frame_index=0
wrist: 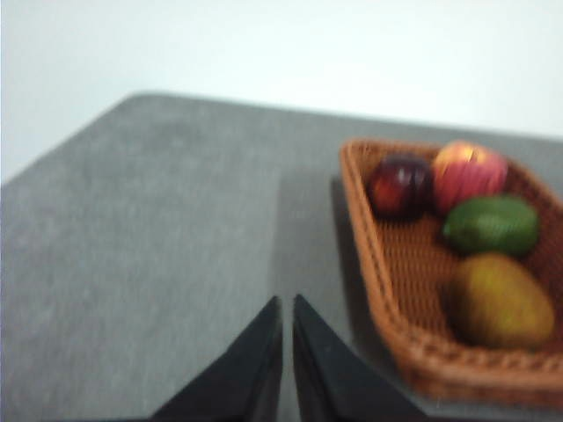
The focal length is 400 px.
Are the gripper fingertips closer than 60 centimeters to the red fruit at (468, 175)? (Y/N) Y.
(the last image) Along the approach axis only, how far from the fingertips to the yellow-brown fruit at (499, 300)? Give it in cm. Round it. 10 centimeters.
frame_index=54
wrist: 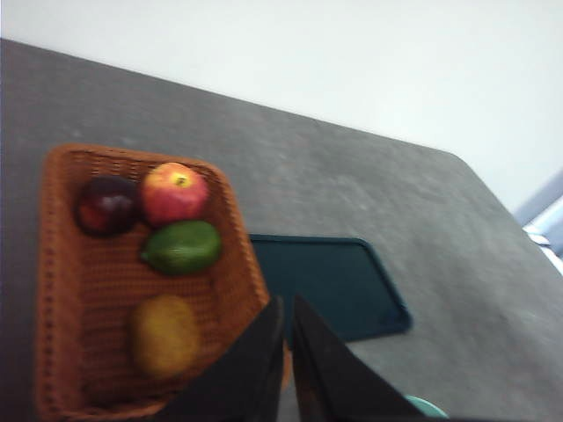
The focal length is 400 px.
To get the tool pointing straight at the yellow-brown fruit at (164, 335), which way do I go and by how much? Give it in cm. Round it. Left: 10 centimeters, down: 14 centimeters.
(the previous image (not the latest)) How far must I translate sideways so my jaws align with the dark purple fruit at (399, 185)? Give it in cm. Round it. Right: 10 centimeters.
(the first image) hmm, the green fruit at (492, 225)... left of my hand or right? Right.
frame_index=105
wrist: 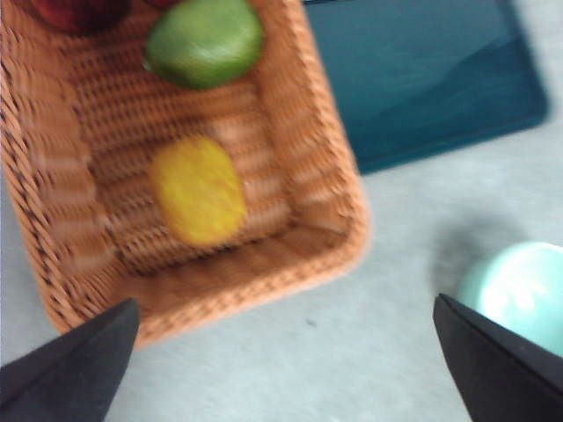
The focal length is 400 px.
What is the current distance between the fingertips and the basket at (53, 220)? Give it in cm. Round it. 17 centimeters.
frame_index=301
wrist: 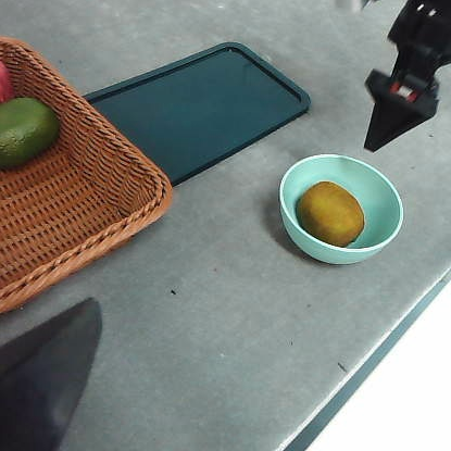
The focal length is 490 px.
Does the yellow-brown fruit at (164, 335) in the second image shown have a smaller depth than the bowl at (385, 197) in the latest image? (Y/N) Y.
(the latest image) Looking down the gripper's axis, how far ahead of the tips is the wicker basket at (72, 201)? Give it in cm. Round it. 32 centimeters.
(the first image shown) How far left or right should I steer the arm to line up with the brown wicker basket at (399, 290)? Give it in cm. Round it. Right: 8 centimeters.
